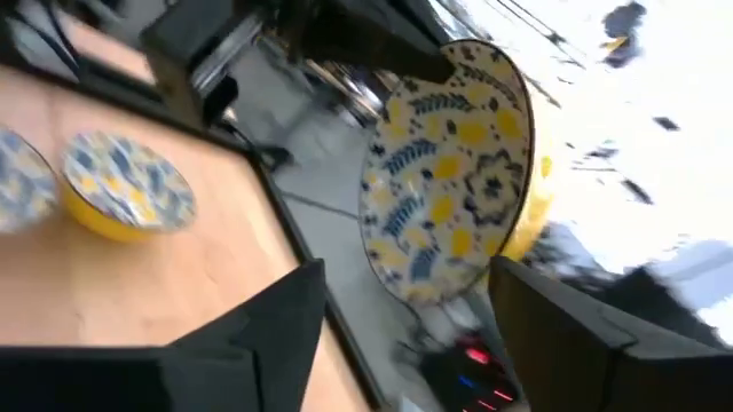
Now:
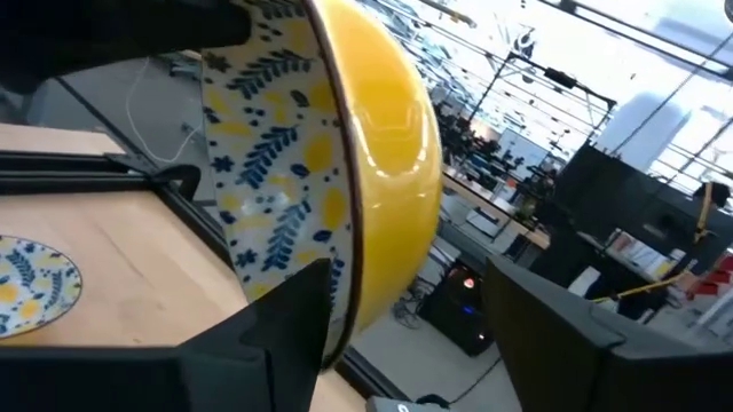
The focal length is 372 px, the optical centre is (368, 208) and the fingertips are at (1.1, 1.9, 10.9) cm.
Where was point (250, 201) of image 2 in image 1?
[385, 182]
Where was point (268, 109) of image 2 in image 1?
[426, 125]
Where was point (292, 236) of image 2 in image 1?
[406, 218]
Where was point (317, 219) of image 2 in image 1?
[427, 212]
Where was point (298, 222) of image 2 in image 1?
[412, 210]
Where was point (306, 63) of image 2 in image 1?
[469, 108]
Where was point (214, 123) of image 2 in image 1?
[386, 121]
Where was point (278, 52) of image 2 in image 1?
[455, 94]
